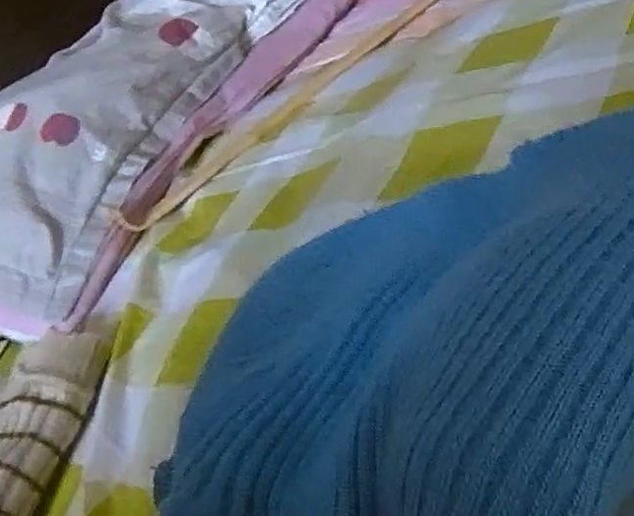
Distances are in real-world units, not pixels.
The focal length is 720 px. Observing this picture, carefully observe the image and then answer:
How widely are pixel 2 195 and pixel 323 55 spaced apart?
12.56 inches

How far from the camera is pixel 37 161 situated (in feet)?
1.957

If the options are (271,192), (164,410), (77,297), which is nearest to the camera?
(164,410)

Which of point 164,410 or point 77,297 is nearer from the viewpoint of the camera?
point 164,410

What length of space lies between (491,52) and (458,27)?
8.9cm

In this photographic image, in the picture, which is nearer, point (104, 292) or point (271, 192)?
point (271, 192)

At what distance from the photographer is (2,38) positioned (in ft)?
3.067

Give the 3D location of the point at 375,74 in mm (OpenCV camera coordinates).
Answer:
(40, -140, 549)

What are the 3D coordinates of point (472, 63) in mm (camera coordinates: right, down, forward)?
(91, -121, 437)

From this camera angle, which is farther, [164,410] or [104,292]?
[104,292]

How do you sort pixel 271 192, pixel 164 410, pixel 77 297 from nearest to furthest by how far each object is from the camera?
pixel 164 410, pixel 271 192, pixel 77 297

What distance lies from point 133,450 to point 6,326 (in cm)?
26.9

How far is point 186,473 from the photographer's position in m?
0.174

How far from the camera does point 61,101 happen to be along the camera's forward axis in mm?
625

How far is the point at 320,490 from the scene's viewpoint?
0.503 ft

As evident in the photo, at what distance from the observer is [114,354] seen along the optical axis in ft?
1.474

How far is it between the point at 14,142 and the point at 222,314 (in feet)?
1.098

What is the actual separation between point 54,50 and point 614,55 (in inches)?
33.66

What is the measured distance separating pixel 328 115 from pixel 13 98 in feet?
1.055

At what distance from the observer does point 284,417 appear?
6.92 inches

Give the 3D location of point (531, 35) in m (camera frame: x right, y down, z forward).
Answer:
(0.124, -0.138, 0.421)

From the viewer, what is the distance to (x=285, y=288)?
21.9 cm

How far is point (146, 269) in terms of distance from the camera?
511 mm
